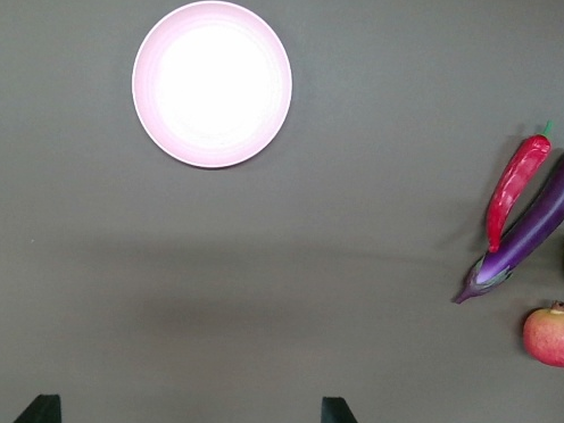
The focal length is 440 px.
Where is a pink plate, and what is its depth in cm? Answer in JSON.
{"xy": [210, 81], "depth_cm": 55.3}
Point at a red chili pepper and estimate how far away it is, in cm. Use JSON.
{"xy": [533, 149], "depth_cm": 55.4}
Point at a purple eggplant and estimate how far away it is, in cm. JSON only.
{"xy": [560, 195], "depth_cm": 55.5}
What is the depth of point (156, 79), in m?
0.55
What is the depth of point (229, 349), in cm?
63.6
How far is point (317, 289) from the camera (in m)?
0.62
